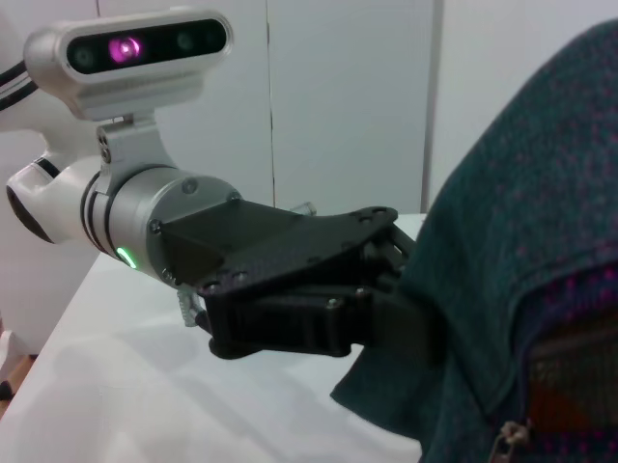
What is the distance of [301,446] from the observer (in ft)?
1.134

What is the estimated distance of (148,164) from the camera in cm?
30.7

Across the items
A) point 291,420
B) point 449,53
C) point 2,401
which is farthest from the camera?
point 2,401

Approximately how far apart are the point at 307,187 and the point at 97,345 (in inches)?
39.05

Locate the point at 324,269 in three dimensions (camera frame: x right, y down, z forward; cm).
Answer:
(0.3, 1.2, 19.5)

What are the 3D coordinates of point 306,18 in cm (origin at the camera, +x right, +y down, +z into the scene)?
(-1.9, -45.4, 123.7)

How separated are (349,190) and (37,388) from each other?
3.503 ft

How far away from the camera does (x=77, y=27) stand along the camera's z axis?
0.245m

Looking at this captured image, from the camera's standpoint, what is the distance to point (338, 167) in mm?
1376

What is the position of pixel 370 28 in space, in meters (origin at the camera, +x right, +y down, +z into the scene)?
(0.116, -0.434, 1.238)

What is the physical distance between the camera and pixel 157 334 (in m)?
0.457

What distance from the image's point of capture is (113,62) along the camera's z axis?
0.842 feet

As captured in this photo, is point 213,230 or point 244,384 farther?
point 244,384

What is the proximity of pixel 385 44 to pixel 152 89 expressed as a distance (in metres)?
1.051

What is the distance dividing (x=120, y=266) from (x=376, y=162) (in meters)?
0.890

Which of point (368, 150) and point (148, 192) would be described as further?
point (368, 150)

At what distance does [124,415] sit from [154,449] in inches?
1.54

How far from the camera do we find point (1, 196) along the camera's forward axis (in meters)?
1.520

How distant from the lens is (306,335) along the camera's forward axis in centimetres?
18.4

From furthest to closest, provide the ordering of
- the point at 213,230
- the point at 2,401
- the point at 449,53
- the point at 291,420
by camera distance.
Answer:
the point at 2,401
the point at 449,53
the point at 291,420
the point at 213,230

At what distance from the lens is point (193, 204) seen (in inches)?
10.88

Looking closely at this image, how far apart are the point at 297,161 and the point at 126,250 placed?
1107 millimetres

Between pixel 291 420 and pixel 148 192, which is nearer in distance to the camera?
pixel 148 192
